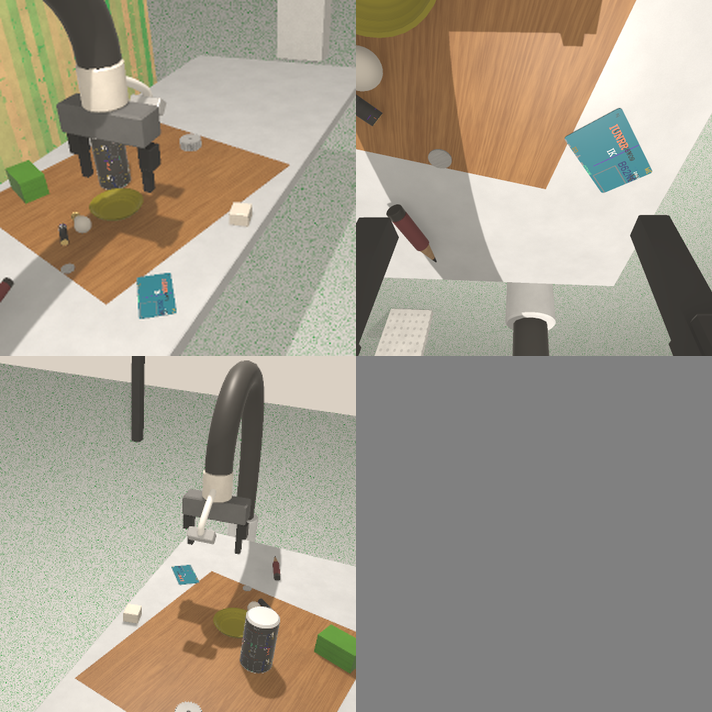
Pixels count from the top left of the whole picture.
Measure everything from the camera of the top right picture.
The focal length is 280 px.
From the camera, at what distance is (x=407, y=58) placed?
202 mm

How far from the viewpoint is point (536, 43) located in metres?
0.199

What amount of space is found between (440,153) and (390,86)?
0.232 feet

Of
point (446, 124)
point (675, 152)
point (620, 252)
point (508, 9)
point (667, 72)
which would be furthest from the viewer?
point (620, 252)

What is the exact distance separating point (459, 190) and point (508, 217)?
0.067 metres

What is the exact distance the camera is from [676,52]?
0.682 feet

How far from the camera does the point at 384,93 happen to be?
219mm

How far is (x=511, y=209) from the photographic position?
317 millimetres

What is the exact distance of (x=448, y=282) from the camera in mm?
1667

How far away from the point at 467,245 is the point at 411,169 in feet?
0.451

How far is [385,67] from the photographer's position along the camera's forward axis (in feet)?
0.674

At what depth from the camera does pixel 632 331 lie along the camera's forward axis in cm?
220.6

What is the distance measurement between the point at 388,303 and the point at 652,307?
179.7 cm

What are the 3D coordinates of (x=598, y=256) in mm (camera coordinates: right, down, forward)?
(87, 107, 385)

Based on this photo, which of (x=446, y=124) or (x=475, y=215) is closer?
(x=446, y=124)

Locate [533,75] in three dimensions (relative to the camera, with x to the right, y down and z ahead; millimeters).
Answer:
(-1, -79, 214)

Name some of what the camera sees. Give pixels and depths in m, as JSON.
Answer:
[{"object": "card", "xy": [609, 151], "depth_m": 0.265}, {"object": "coin", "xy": [440, 158], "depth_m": 0.263}, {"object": "marker", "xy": [410, 230], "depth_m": 0.314}]

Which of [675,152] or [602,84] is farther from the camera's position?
[675,152]
